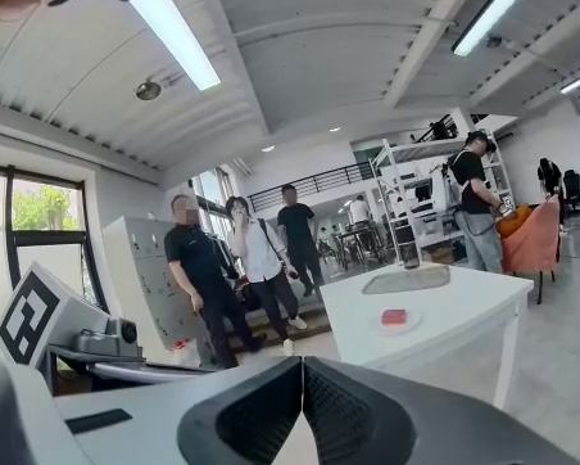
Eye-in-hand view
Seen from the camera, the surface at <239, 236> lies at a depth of 1.83 m.
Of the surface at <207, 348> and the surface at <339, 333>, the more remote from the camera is the surface at <207, 348>.
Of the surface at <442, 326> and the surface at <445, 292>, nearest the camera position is the surface at <442, 326>.
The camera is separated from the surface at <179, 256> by 1.44 m.
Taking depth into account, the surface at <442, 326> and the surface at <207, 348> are 2.49 m apart.
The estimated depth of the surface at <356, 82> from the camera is 2.19 m.
